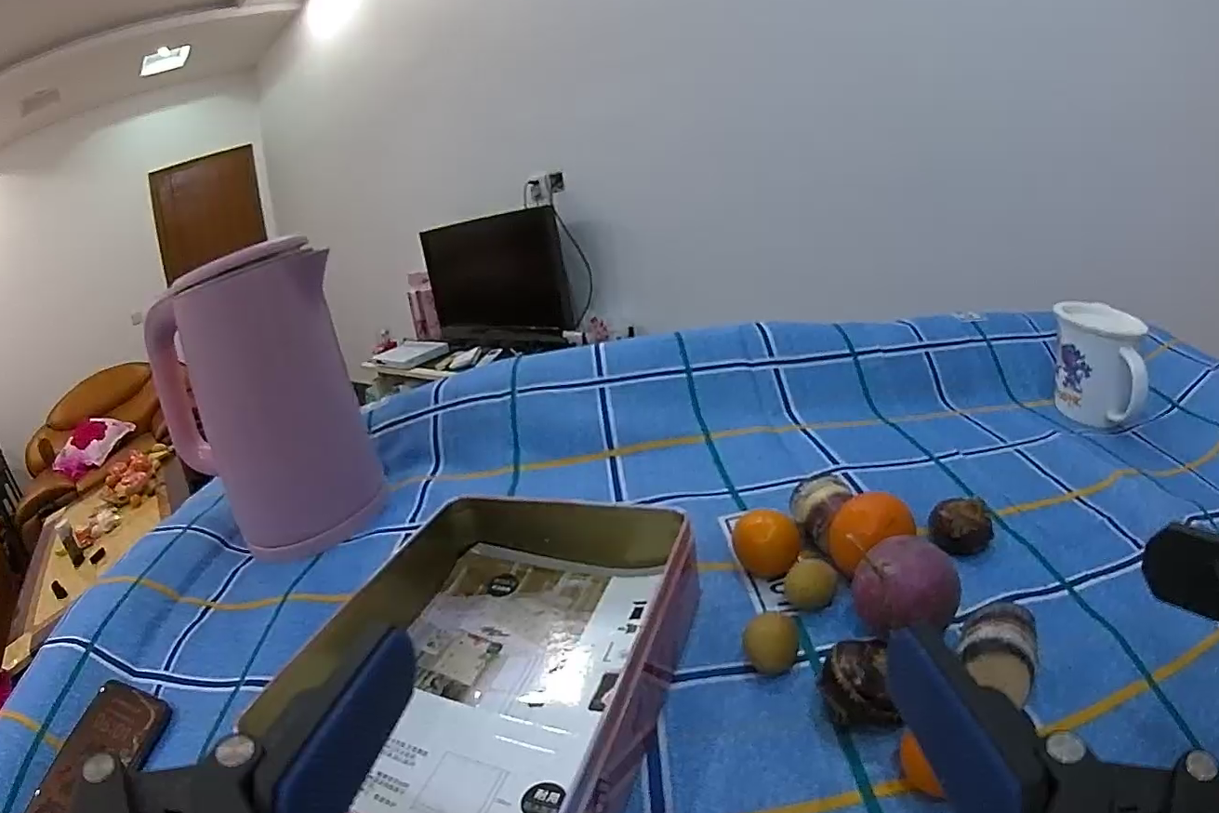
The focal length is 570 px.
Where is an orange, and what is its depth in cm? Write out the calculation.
Position in the image: (765, 537)
Edge pixels: (766, 509), (766, 578)
Size in the image = 578 − 509 = 69 px
Physical size ≈ 3.7 cm
Depth = focal length × physical size / size in the image = 570 × 3.7 / 69 = 30.6 cm
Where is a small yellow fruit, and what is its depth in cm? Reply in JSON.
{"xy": [770, 637], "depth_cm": 23.4}
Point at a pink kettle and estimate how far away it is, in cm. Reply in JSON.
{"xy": [290, 448], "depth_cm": 34.9}
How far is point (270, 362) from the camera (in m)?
0.323
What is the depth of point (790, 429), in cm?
45.1
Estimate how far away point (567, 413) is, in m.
0.475
